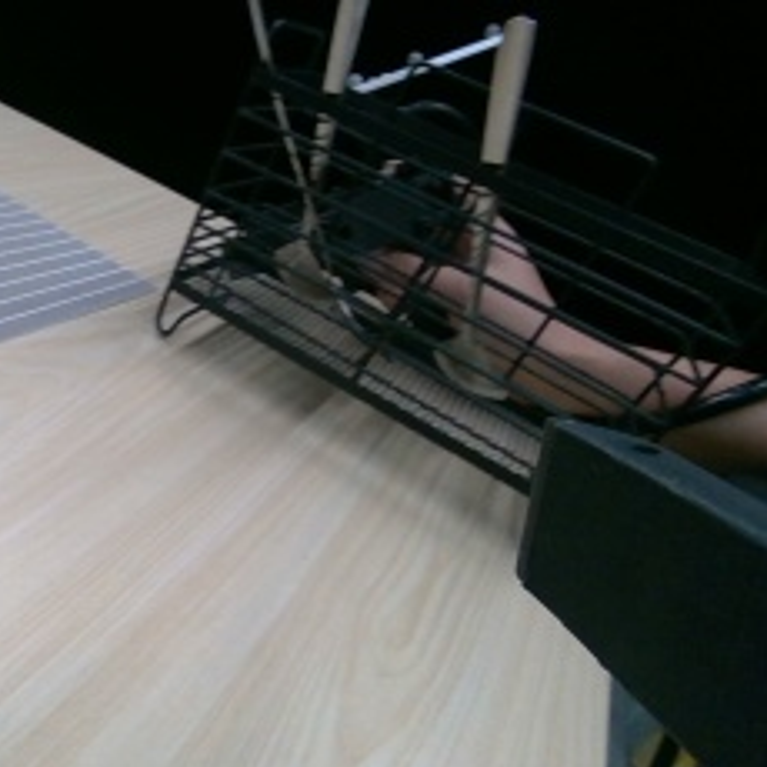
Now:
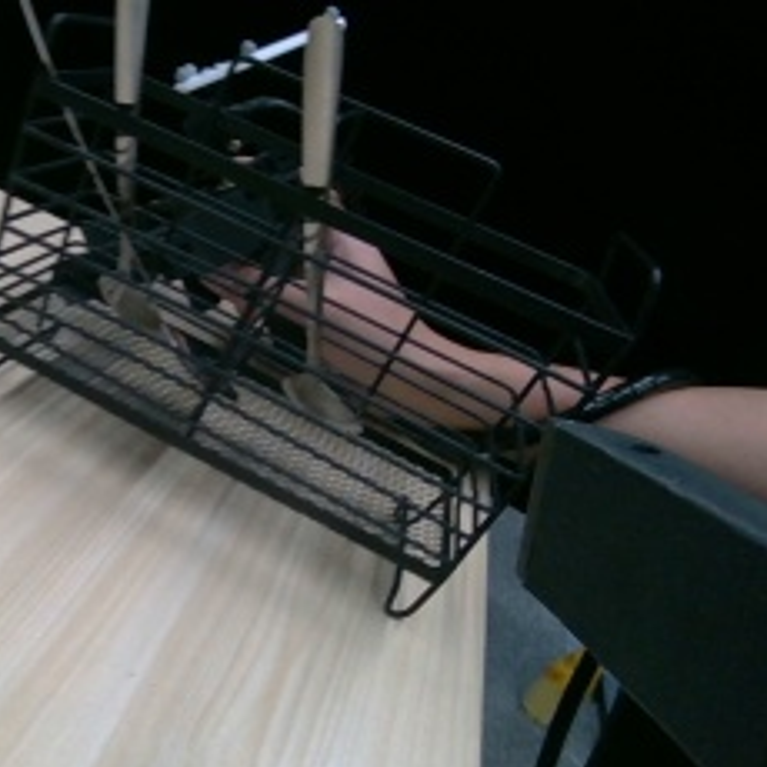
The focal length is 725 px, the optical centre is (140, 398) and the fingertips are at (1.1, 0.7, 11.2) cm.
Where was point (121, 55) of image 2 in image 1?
[335, 50]
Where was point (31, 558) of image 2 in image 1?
[211, 471]
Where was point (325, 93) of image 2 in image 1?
[512, 79]
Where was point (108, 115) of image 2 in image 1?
[317, 102]
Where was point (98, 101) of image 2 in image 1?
[309, 90]
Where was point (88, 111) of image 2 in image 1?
[298, 100]
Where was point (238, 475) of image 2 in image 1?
[396, 416]
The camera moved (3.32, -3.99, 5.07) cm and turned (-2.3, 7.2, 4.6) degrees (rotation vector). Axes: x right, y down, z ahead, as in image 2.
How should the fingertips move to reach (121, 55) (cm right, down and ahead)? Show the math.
Same point in image 1: (335, 50)
Lens distortion: small
With the camera's turn undone = (335, 50) rotated by (2.3, -7.2, -4.6) degrees = (214, 11)
Parallax in x = 214 - 121 = 93 px
Pixels from centre = 214 - 140 = 74 px
Depth = (focal length · move right - pixels from centre · move ahead) / parallax = (725 · 3.32 - 74 · 5.07) / 93 = (2407 - 375.18) / 93 = 2031.82 / 93 = 21.8 cm
Right of the camera = (x - centre x) · depth / focal length = (121 - 140) · 21.8 / 725 = -0.6 cm
Down from the camera = (y - centre y) · depth / focal length = (55 - 398) · 21.8 / 725 = -10.3 cm
From the fingertips = (right, down, depth) - fingertips = (-0.6, -10.3, 21.8) - (1.1, 0.7, 11.2) = (-1.7, -11.0, 10.6) cm
If I closed now, would that point be between the fingertips? no
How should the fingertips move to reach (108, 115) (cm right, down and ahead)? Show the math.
Same point in image 1: (317, 102)
Lens distortion: small
With the camera's turn undone = (317, 102) rotated by (2.3, -7.2, -4.6) degrees = (200, 64)
Parallax in x = 200 - 108 = 92 px
Pixels from centre = 200 - 140 = 60 px
Depth = (focal length · move right - pixels from centre · move ahead) / parallax = (725 · 3.32 - 60 · 5.07) / 92 = (2407 - 304.2) / 92 = 2102.8 / 92 = 22.9 cm
Right of the camera = (x - centre x) · depth / focal length = (108 - 140) · 22.9 / 725 = -1.0 cm
Down from the camera = (y - centre y) · depth / focal length = (115 - 398) · 22.9 / 725 = -8.9 cm
From the fingertips = (right, down, depth) - fingertips = (-1.0, -8.9, 22.9) - (1.1, 0.7, 11.2) = (-2.1, -9.6, 11.7) cm
If I closed now, would that point be between the fingertips? no
